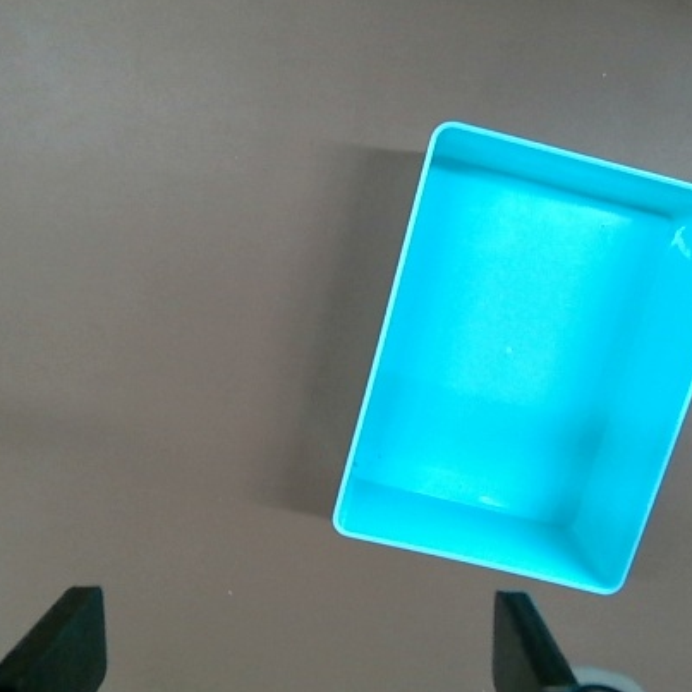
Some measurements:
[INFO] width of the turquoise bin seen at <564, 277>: 25.0 cm.
